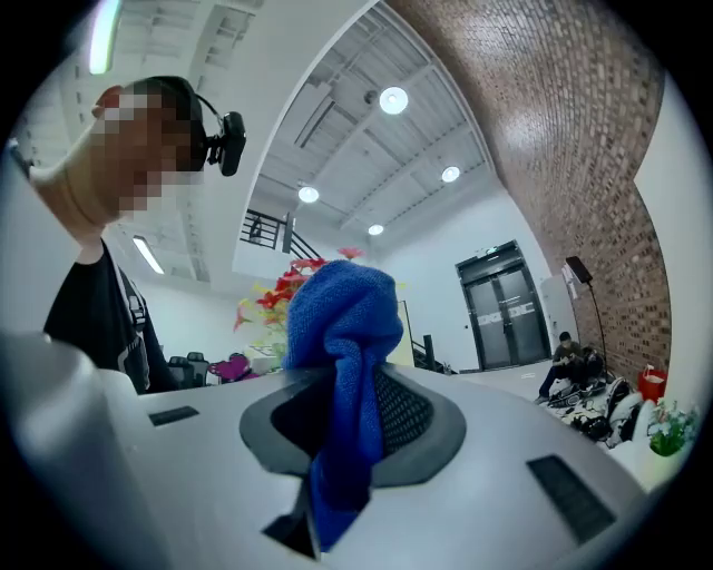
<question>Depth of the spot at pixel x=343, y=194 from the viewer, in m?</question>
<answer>roughly 5.267 metres</answer>
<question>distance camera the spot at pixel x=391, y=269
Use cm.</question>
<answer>roughly 648.6 centimetres</answer>
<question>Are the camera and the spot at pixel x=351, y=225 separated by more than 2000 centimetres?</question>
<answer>no</answer>
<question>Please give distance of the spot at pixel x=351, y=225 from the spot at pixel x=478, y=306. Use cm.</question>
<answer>roughly 536.4 centimetres</answer>
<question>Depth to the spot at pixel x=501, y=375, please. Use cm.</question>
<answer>roughly 283.6 centimetres</answer>
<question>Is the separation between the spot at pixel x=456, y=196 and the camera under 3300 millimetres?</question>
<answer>no</answer>
